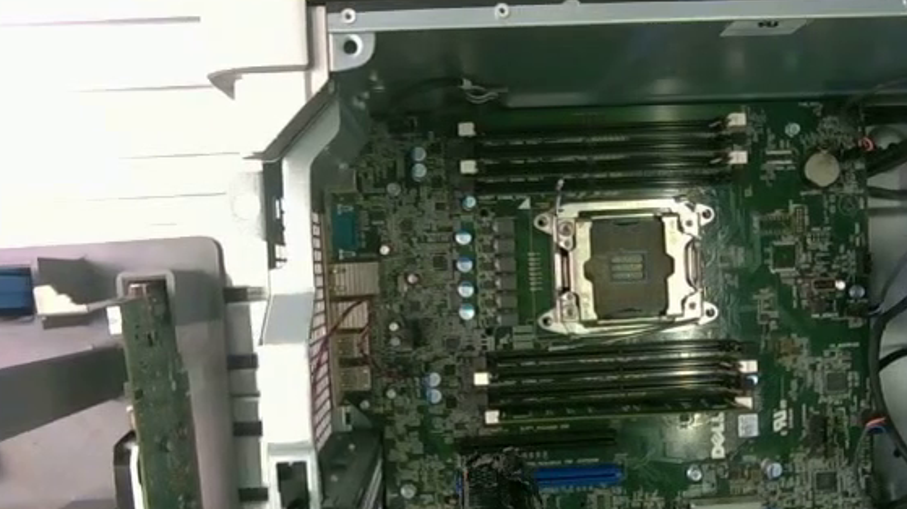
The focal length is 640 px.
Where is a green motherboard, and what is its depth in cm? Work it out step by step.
Pixel: (683, 401)
Edges: (333, 349), (864, 349)
Span in pixels = 864 − 333 = 531 px
Physical span ≈ 30.3 cm
Depth = focal length × physical span / span in pixels = 640 × 30.3 / 531 = 36.5 cm
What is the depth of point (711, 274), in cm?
36.4
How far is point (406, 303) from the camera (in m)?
0.357
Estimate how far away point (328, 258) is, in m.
0.332
